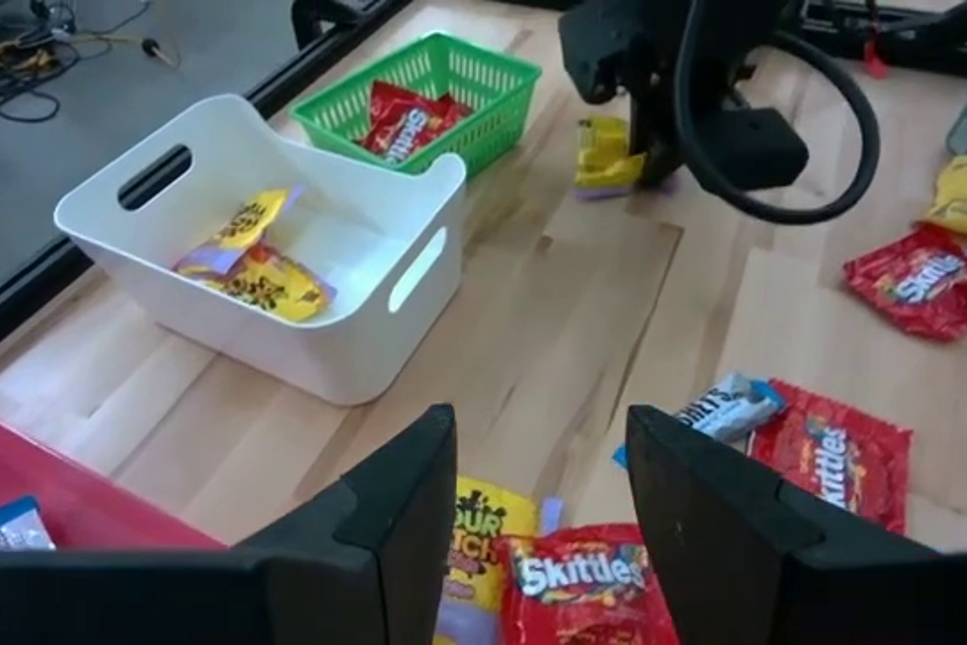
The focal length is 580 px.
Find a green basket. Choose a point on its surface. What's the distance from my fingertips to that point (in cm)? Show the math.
Where the fingertips would meet: pixel (544, 429), depth: about 11.0 cm
Green basket: pixel (439, 65), depth: about 47.9 cm
Ahead = object depth - fingertip depth = 47.9 - 11.0 = 36.9 cm
Right of the fingertips: about -5.2 cm
Down from the fingertips: about -23.7 cm
Distance = sqrt(ahead^2 + right^2 + down^2) = sqrt(36.9^2 + (-5.2)^2 + (-23.7)^2) = 44.2 cm
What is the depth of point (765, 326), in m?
0.339
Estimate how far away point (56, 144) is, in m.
2.118
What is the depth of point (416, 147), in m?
0.415
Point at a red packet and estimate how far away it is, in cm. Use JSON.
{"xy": [837, 450], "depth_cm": 28.2}
